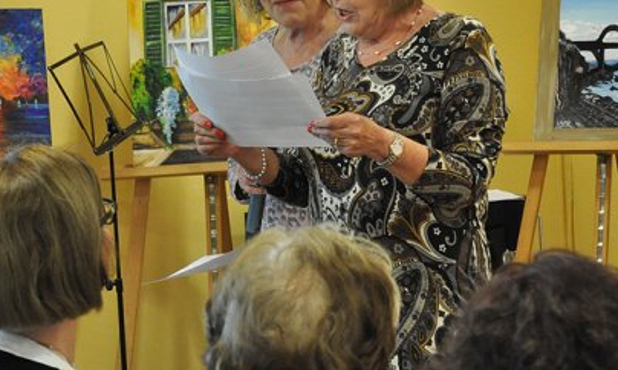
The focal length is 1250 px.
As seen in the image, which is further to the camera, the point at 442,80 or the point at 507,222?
the point at 507,222

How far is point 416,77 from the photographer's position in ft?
7.04

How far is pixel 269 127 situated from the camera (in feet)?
6.89

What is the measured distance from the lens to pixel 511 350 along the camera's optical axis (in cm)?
117

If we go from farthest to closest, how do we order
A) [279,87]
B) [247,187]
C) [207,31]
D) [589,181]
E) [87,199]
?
[589,181] > [207,31] > [247,187] > [279,87] > [87,199]

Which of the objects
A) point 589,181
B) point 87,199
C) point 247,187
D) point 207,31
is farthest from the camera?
point 589,181

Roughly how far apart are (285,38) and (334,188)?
0.84m

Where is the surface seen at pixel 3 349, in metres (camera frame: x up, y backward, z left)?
(-0.21, -1.64, 0.38)

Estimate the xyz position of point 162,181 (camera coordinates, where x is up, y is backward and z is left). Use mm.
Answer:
(13, -3876, 444)

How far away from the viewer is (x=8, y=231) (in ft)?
5.39

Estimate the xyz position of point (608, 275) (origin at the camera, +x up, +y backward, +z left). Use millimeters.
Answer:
(-90, -1205, -292)

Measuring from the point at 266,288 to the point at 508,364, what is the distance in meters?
0.29

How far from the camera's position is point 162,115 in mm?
3504

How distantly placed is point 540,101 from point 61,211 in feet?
7.58

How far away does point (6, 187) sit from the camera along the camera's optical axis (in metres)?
1.65

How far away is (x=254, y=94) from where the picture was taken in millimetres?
2050

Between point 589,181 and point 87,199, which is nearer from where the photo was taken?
point 87,199

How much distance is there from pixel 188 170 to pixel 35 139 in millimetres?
433

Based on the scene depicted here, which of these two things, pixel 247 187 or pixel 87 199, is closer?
pixel 87 199

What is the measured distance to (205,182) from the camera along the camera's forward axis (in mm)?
3601

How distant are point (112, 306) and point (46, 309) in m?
2.12

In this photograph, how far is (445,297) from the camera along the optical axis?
2129mm

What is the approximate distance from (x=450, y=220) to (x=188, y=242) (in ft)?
6.22
